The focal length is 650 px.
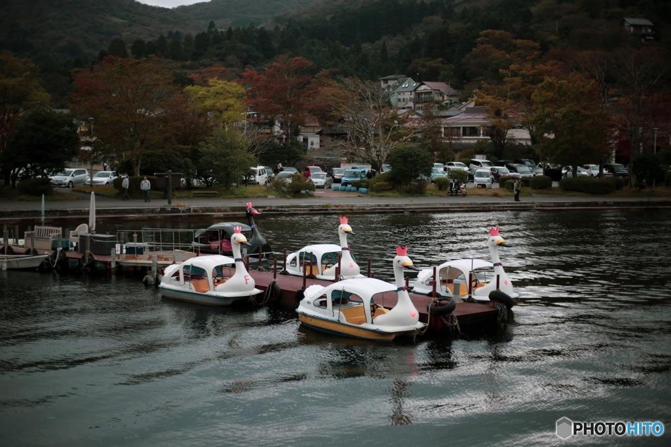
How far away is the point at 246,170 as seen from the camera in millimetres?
48812

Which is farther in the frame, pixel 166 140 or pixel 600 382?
pixel 166 140

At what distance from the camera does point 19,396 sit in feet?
46.4

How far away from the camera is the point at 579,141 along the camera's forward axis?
175 ft

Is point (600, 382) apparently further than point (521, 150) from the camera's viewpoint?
No

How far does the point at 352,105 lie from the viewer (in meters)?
60.4

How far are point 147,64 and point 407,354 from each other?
1510 inches

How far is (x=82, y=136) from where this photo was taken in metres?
51.5

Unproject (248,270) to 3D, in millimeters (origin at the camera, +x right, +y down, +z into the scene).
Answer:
(-3195, 1723, 23734)

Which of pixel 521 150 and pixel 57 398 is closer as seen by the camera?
pixel 57 398

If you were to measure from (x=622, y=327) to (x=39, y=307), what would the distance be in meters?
18.1

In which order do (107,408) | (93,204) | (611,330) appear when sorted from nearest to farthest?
(107,408) → (611,330) → (93,204)

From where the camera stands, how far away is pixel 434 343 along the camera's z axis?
17.4 metres

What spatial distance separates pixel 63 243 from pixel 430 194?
31.3 metres

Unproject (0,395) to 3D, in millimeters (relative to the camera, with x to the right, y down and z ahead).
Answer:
(-7328, 3775, 14234)

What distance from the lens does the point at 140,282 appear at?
2491cm

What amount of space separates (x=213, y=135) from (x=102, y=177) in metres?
11.2

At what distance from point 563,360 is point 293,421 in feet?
24.0

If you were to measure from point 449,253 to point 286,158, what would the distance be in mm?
40285

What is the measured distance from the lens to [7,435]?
41.2 feet

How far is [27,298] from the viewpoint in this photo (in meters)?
22.3

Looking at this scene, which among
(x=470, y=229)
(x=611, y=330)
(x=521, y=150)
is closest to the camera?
(x=611, y=330)

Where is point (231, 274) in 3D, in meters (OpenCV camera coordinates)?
(-3.74, 1.84, 23.38)
